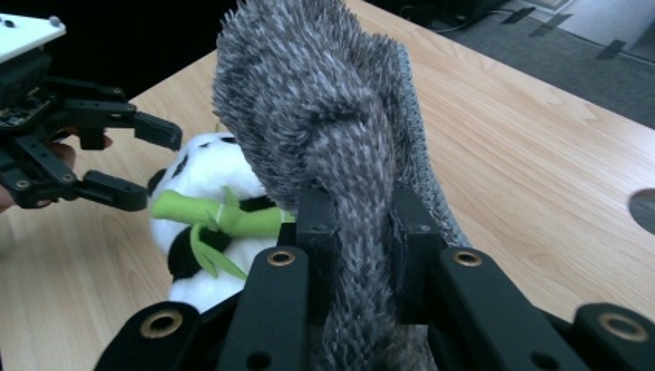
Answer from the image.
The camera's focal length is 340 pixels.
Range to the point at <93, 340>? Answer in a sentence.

The estimated depth of the point at <93, 340> from the camera is 29.6 cm.

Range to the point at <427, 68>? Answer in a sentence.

The estimated depth of the point at <427, 68> from the camera is 42.3 cm.

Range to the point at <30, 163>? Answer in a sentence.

The estimated depth of the point at <30, 163> from the camera is 21.5 cm.

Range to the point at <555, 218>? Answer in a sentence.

The estimated depth of the point at <555, 218> from the camera is 29.2 cm.

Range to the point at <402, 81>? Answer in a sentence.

The estimated depth of the point at <402, 81> from the camera is 12.2 cm.

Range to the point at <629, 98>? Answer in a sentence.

The estimated depth of the point at <629, 98> from the camera is 113.5 cm.

